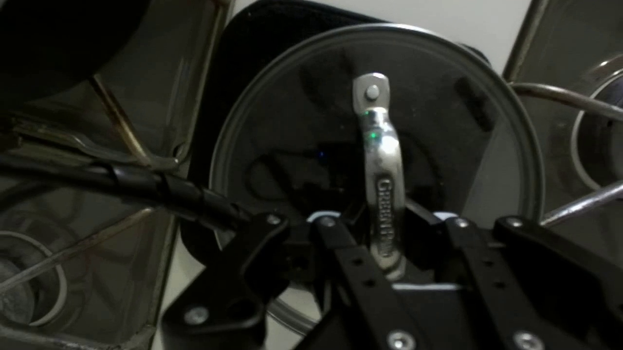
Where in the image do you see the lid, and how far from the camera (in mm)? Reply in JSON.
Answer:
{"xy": [302, 112], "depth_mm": 188}

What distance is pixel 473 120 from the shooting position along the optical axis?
0.185 meters

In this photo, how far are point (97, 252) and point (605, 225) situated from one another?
14.13 inches

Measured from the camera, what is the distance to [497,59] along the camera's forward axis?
218 millimetres

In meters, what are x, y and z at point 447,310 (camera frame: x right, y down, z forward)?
(0.033, 0.033, 0.089)

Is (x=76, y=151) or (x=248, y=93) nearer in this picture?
(x=248, y=93)

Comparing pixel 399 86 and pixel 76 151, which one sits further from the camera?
pixel 76 151

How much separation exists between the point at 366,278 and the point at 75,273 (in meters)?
0.253

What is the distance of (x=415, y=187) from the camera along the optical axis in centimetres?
19.6

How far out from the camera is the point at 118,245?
0.825ft

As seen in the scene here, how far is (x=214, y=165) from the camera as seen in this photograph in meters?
0.193

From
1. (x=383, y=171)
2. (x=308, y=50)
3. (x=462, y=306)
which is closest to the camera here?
(x=462, y=306)

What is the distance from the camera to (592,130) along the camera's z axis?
234 mm

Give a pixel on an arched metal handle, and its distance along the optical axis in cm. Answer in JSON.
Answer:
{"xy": [382, 155], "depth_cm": 14.1}

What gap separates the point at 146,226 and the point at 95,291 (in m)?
0.070

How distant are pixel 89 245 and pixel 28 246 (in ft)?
0.286

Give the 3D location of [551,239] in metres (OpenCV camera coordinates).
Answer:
(0.076, 0.020, 0.114)

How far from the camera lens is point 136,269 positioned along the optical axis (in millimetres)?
255

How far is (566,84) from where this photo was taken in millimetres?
230
